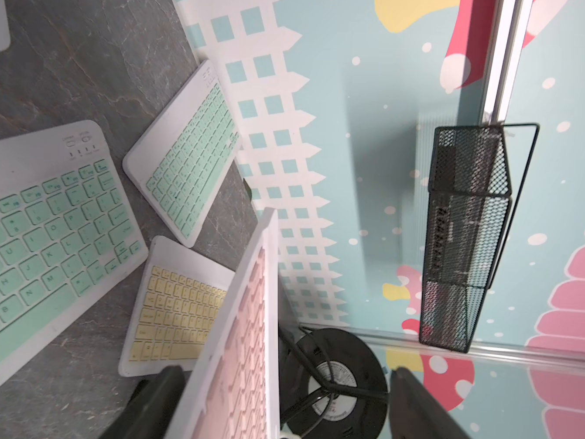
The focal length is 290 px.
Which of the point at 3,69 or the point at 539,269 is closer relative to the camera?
the point at 3,69

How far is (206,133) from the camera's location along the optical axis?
0.451 metres

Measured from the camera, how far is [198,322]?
1.405 feet

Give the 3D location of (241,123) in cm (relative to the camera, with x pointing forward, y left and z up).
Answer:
(54.0, 9.6, 16.7)

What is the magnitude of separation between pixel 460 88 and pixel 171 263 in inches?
18.48

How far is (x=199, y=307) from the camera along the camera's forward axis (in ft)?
1.413

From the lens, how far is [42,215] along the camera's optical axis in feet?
0.769

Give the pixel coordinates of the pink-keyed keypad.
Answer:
[239, 349]

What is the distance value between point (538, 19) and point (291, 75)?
1.061 feet

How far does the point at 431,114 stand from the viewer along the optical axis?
1.535ft

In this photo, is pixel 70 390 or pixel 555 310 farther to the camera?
pixel 555 310

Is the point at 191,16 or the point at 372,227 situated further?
the point at 372,227

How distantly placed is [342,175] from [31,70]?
1.521ft

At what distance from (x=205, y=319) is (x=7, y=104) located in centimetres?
33.3

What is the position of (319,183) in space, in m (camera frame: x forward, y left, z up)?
(0.598, -0.055, 0.069)

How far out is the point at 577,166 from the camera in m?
0.483

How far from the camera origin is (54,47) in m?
0.245

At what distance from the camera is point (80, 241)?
0.866 feet
